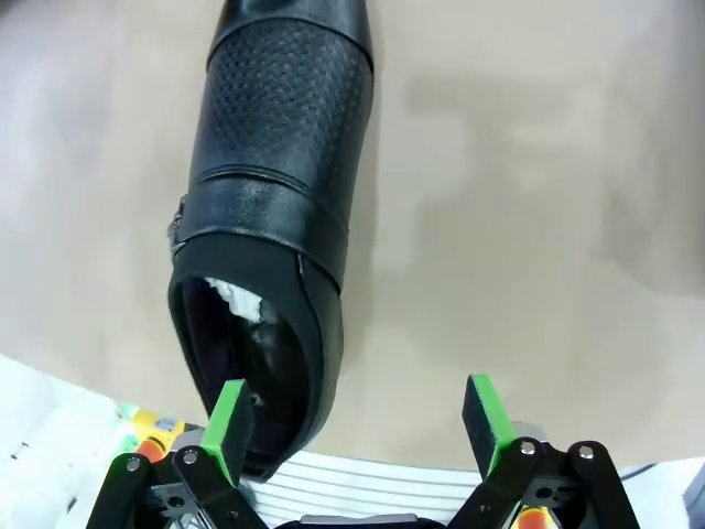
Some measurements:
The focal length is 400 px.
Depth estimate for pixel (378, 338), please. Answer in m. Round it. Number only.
0.24
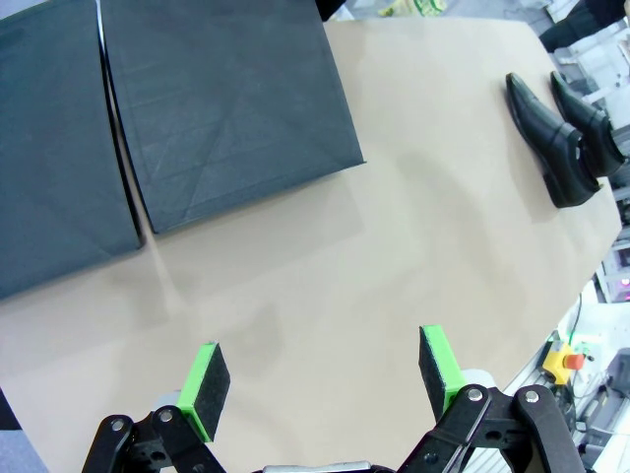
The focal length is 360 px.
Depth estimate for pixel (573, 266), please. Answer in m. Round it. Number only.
0.57
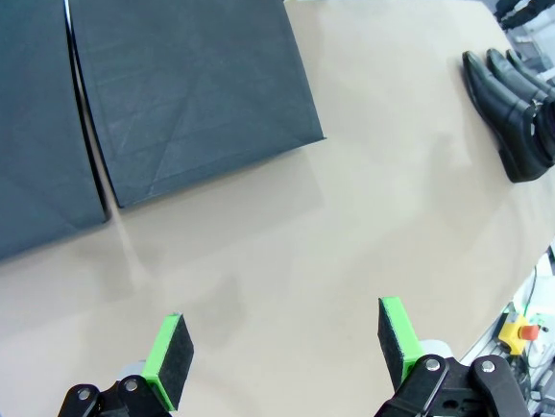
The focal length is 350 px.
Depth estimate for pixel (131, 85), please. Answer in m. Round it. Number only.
0.27
